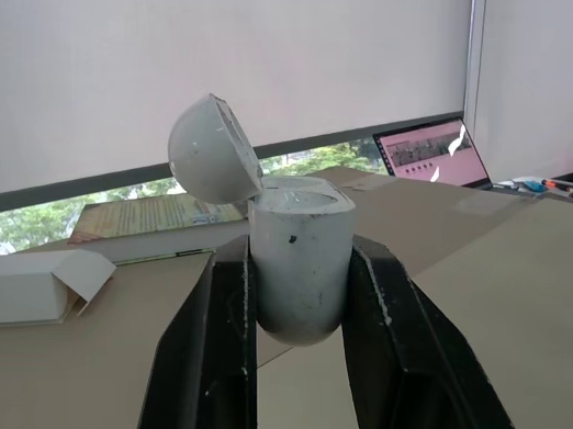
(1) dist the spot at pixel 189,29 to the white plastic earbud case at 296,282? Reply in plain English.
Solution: About 816 mm, straight-line.
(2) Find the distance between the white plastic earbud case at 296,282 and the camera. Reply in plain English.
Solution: Roughly 80 mm from the viewpoint.
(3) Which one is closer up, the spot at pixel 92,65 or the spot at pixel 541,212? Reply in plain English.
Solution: The spot at pixel 541,212 is closest.
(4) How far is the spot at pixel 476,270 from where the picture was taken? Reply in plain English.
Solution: 410 mm.
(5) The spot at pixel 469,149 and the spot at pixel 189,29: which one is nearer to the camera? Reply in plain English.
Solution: Pretty sure it's the spot at pixel 189,29.
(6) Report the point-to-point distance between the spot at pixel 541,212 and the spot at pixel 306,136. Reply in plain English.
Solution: Best guess: 545 mm.
